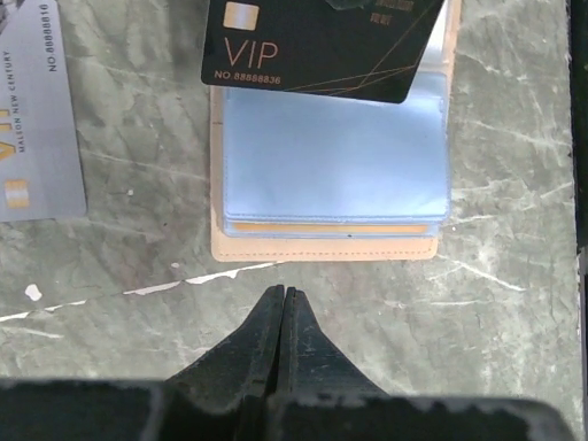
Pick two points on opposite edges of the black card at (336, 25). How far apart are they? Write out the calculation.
Actual span ≈ 8.2 cm
Opposite edges: (209, 13), (430, 34)
Span in the image = √((430 − 209)² + (34 − 13)²) = 222 px
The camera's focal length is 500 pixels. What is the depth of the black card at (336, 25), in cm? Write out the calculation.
Distance from the camera = focal length × actual span ÷ span in the image = 500 × 8.2 ÷ 222 = 18.5 cm
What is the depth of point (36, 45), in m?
0.19
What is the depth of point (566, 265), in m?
0.25
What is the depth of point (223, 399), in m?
0.07
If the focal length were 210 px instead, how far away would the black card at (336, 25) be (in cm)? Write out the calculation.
Distance from the camera = focal length × actual span ÷ span in the image = 210 × 8.2 ÷ 222 = 7.8 cm
